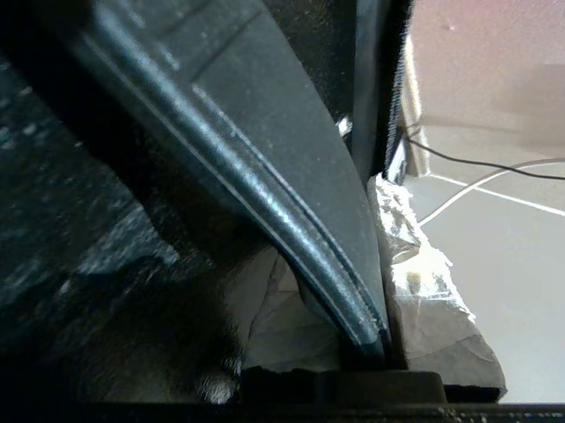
How far off is the surface at (545,127) from whoever took this picture in inches? Round it. Reply in plain English. Roughly 17 inches from the viewpoint.
How far off is the surface at (527,32) from whoever took this picture in inches? Round it. Reply in plain English. Roughly 13 inches from the viewpoint.
How far off is the surface at (548,33) from whoever took this picture in inches? Round it. Reply in plain English. Roughly 12 inches from the viewpoint.
How far off is the surface at (495,64) from whoever took this picture in inches? Round it. Reply in plain English. Roughly 15 inches from the viewpoint.
How far off is the surface at (535,45) from whoever took this picture in inches? Round it. Reply in plain English. Roughly 13 inches from the viewpoint.
How far off is the surface at (552,54) from whoever took this picture in inches? Round it. Reply in plain English. Roughly 13 inches from the viewpoint.
